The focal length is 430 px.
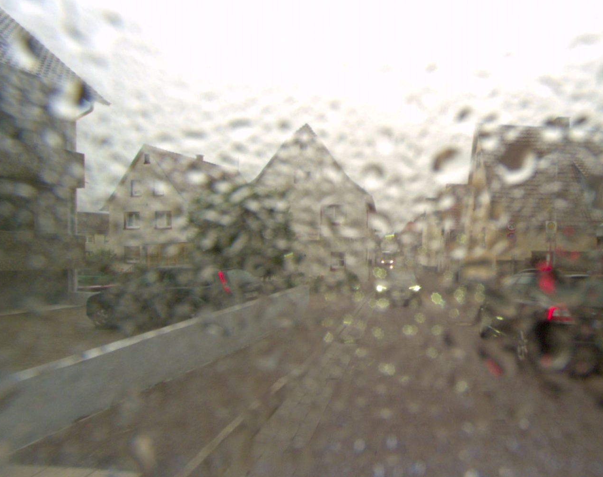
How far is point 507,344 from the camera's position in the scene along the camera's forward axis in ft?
22.0

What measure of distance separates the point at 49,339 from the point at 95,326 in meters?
0.90

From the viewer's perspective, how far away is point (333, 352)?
8.10 meters

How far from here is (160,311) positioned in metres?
10.1

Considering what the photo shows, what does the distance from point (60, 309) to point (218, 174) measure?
27317 mm

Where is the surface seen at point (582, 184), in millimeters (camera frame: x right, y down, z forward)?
(16384, -3249, 22596)

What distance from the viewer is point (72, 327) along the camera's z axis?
40.6 ft

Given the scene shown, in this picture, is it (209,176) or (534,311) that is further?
(209,176)

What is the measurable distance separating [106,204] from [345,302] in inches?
1115

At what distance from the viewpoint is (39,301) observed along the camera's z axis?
668 inches

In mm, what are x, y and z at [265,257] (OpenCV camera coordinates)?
(-853, 555, 12243)

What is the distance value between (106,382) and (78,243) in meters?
13.3

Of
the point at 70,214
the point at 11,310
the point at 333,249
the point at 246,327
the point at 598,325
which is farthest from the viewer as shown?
the point at 333,249

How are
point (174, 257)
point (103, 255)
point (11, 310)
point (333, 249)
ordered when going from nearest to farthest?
point (11, 310), point (333, 249), point (174, 257), point (103, 255)

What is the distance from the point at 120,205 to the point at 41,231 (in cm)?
2292

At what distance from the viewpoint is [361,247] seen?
26.1m

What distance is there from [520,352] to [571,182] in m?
21.4

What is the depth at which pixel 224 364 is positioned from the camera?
6619mm

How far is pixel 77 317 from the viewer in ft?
47.7

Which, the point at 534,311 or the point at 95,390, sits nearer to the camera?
the point at 95,390

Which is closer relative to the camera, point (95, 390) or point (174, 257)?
point (95, 390)

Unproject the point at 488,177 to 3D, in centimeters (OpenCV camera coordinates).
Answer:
(1098, -360, 2377)

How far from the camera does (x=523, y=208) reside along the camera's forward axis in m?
22.1
